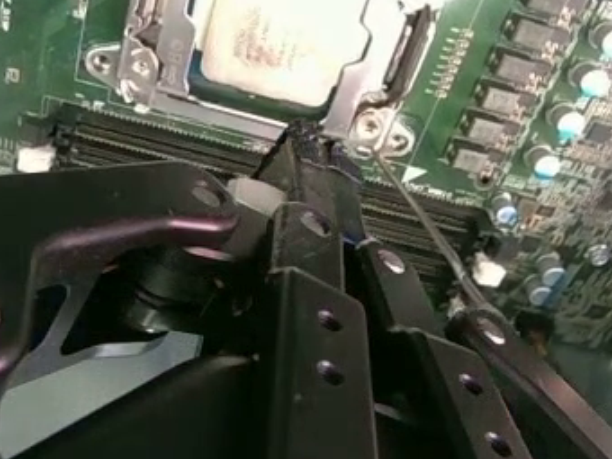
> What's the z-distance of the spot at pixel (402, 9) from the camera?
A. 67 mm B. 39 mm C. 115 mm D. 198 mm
D
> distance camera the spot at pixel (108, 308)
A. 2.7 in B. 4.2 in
B
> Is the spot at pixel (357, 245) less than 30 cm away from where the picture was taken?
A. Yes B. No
A
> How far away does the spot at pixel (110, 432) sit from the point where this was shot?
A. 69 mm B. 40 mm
A
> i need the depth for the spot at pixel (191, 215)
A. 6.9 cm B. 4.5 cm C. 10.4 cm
C
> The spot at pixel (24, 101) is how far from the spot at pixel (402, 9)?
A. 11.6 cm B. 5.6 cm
A
